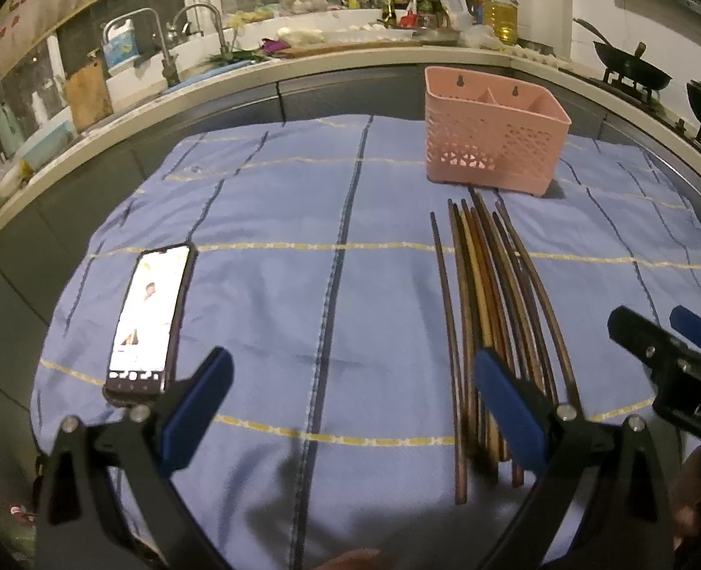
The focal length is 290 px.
Measured from the camera, the closer of the glaring lit phone screen near 151,312 and the spot at 275,87 is the glaring lit phone screen near 151,312.
Measured from the camera, the closer of the blue cloth near 273,239 and the spot at 183,193 is the blue cloth near 273,239.
Measured from the camera, the closer of the spot at 132,176 and the spot at 133,89 is the spot at 132,176.
Measured from the camera, the closer of the spot at 383,135 and the spot at 280,45 is the spot at 383,135.
The distance between the lens and the spot at 387,432 is 6.4 in.
The Euclidean distance from the blue cloth near 273,239 to the glaring lit phone screen near 151,312 measures 5.2 in.
